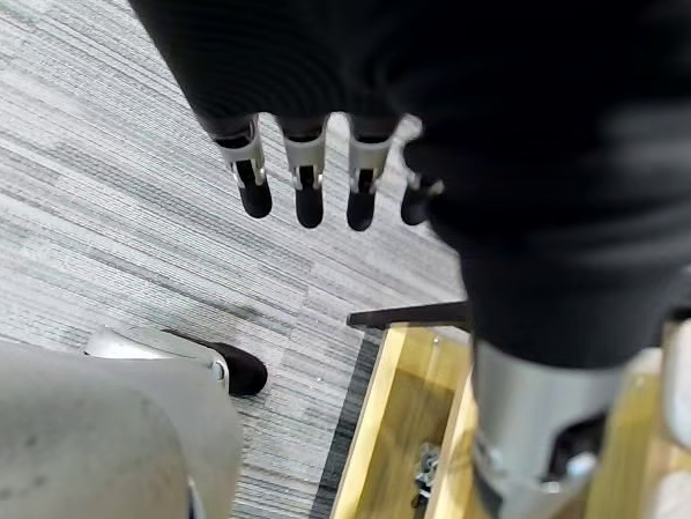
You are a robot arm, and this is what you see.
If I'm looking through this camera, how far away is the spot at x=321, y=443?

Roughly 22.8 inches.

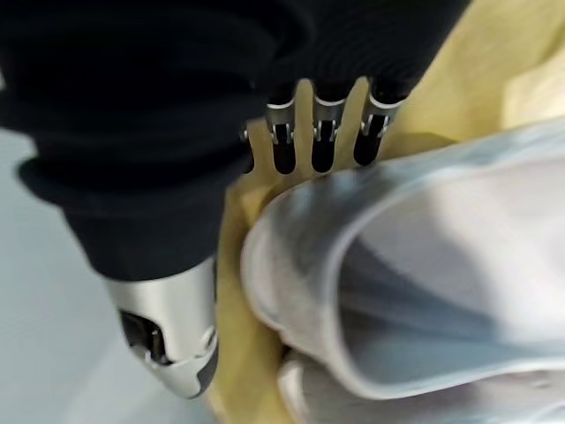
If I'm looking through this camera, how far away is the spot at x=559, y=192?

Roughly 4.6 inches.

